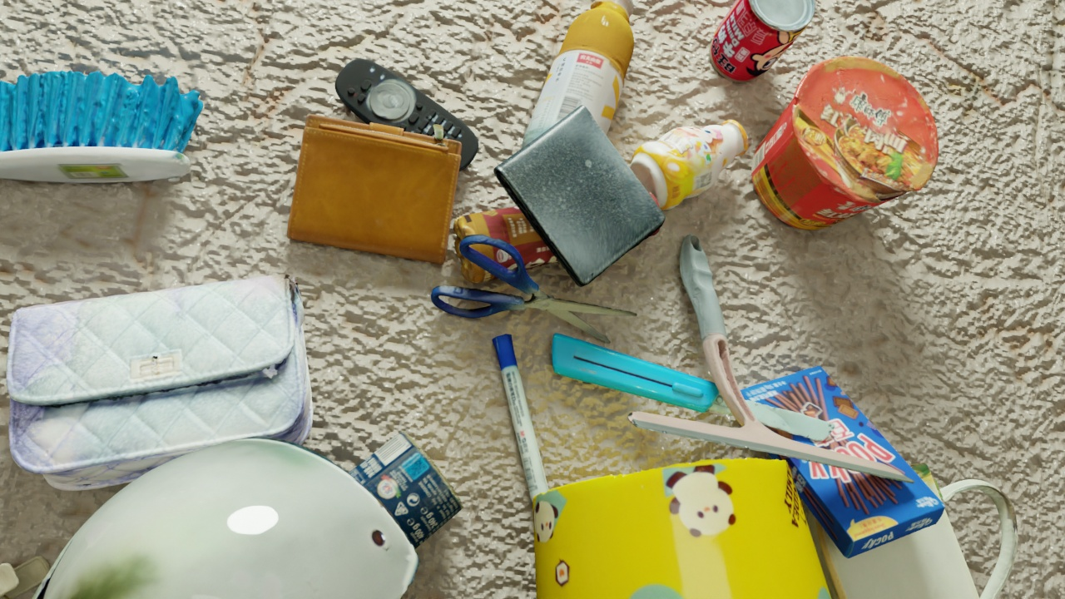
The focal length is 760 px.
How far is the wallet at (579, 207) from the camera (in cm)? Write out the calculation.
Opposite edges: (538, 137), (625, 254)
Physical size across the view ≈ 11.8 cm
Size in pixels = sqrt((625 - 538)^2 + (254 - 137)^2) = 146 px
Distance from the camera = focal length * physical size / size in pixels = 760 * 11.8 / 146 = 61.4 cm
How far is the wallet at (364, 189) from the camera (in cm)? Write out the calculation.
Opposite edges: (295, 174), (454, 200)
Physical size across the view ≈ 13.3 cm
Size in pixels = sqrt((454 - 295)^2 + (200 - 174)^2) = 161 px
Distance from the camera = focal length * physical size / size in pixels = 760 * 13.3 / 161 = 62.8 cm
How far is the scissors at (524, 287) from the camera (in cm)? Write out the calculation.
Opposite edges: (466, 259), (609, 340)
Physical size across the view ≈ 13.2 cm
Size in pixels = sqrt((609 - 466)^2 + (340 - 259)^2) = 164 px
Distance from the camera = focal length * physical size / size in pixels = 760 * 13.2 / 164 = 61.2 cm
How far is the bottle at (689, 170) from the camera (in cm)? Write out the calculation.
Opposite edges: (642, 184), (745, 131)
Physical size across the view ≈ 10.5 cm
Size in pixels = sqrt((745 - 642)^2 + (184 - 131)^2) = 116 px
Distance from the camera = focal length * physical size / size in pixels = 760 * 10.5 / 116 = 68.8 cm
